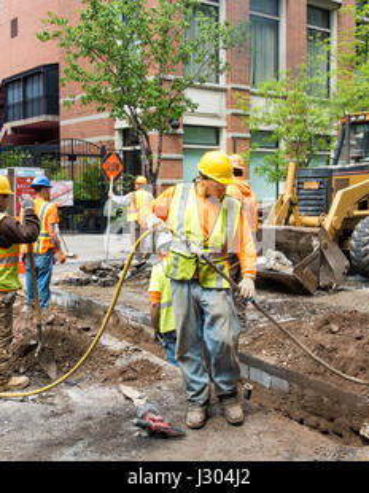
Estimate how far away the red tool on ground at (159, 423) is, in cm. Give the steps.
Endpoints: (137, 406), (177, 437)
Actual size ≈ 36.0 cm
Apparent size = √((177 − 137)² + (437 − 406)²) = 51 px
Focal length ≈ 600 px
Distance from the camera = focal length × actual size / apparent size = 600 × 36.0 / 51 = 423.5 cm
